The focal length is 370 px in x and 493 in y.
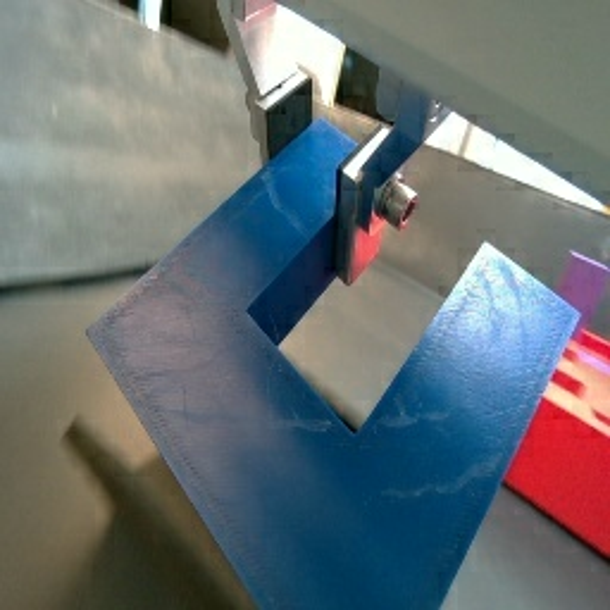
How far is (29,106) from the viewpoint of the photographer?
0.270 meters

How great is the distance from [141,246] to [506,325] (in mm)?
283

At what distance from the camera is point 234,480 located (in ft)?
0.283

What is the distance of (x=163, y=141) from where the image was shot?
36.0 centimetres

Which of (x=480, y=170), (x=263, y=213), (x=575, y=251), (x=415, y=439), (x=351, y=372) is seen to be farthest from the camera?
(x=480, y=170)

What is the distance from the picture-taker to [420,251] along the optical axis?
0.550m

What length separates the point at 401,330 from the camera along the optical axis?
15.44 inches

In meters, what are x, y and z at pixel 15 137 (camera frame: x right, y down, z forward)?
(-0.197, -0.088, 0.256)

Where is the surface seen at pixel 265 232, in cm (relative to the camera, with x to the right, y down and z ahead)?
(-1.0, -1.7, 11.8)

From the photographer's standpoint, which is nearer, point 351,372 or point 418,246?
point 351,372

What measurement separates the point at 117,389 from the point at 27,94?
0.195 metres

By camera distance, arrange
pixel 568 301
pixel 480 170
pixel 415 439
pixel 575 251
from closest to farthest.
pixel 415 439 → pixel 568 301 → pixel 575 251 → pixel 480 170

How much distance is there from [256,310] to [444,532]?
0.209 ft

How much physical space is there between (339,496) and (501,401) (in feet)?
0.146

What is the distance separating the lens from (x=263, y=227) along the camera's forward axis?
0.119m

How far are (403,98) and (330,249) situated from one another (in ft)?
0.134

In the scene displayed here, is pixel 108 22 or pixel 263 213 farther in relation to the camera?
pixel 108 22

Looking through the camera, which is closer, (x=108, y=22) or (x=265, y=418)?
(x=265, y=418)

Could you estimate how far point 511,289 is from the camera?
0.107m

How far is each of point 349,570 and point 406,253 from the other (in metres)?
0.516

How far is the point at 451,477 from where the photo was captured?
3.32 inches

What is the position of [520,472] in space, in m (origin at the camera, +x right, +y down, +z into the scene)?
(0.141, 0.080, 0.233)

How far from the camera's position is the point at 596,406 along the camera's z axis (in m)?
0.266
